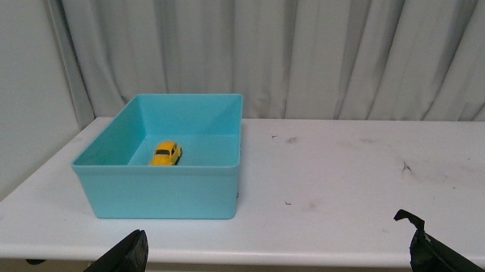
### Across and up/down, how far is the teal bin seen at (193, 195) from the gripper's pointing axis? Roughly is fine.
8 centimetres left, then 21 centimetres down

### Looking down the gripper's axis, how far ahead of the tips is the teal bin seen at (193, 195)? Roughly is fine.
31 centimetres

